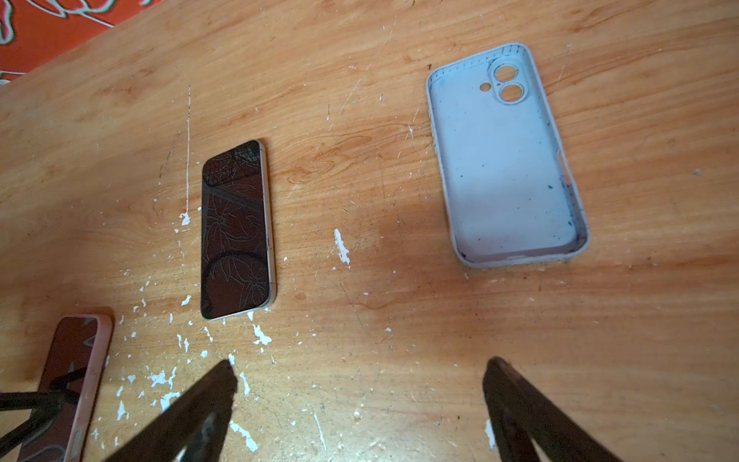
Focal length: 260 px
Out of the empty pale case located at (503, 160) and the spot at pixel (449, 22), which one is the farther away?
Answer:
the spot at pixel (449, 22)
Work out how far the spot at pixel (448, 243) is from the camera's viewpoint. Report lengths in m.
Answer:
0.179 m
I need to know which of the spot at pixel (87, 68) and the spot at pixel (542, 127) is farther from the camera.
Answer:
the spot at pixel (87, 68)
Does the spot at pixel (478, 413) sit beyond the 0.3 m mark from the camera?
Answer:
nope
